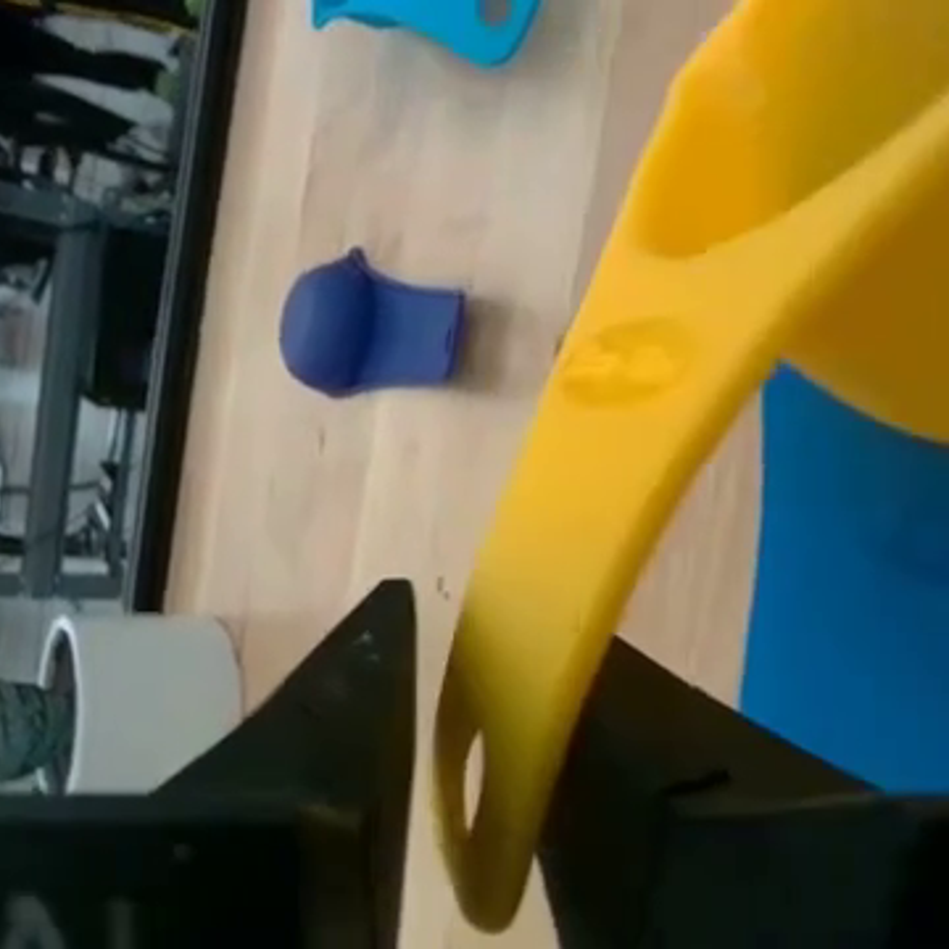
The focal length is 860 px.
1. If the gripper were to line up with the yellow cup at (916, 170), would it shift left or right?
Right.
